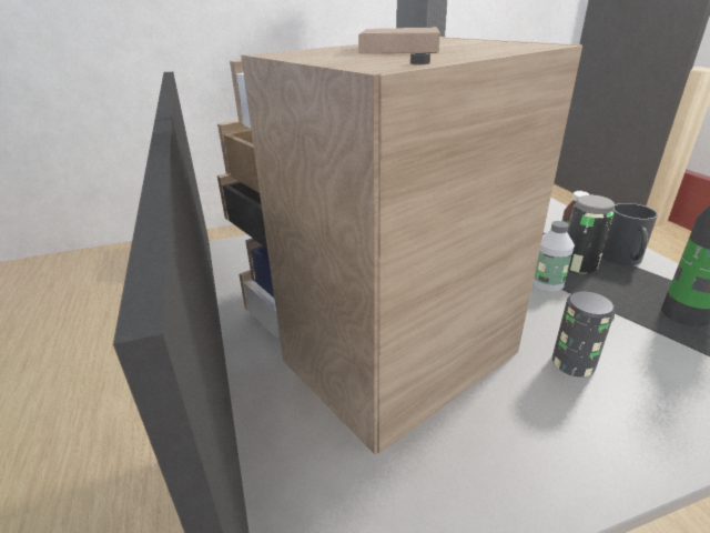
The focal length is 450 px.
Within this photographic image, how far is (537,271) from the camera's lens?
2.994 ft

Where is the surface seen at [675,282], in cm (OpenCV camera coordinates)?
(57.2, 2.9, 81.0)

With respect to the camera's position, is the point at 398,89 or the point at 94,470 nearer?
the point at 398,89

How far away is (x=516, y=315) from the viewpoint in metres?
0.702

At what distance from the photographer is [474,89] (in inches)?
17.25

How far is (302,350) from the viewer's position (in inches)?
26.59

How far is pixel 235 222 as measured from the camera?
76.1 centimetres

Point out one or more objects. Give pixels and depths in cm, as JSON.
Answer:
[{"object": "box", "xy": [399, 40], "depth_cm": 49.1}, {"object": "can", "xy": [582, 333], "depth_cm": 66.7}, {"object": "mug", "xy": [629, 233], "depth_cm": 95.8}, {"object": "bottle", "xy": [554, 258], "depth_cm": 87.6}]

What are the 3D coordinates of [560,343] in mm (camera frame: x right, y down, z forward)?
(320, 120, 706)

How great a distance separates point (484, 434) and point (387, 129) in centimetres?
44.5

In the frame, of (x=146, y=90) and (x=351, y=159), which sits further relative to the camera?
(x=146, y=90)

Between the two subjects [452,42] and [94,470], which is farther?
[94,470]

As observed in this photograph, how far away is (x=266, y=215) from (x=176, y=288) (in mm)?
344

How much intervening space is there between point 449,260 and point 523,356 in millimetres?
324

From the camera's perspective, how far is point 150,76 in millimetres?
2435

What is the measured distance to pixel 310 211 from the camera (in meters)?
0.517

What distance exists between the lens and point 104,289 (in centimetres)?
234.5

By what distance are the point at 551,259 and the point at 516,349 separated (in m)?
0.228
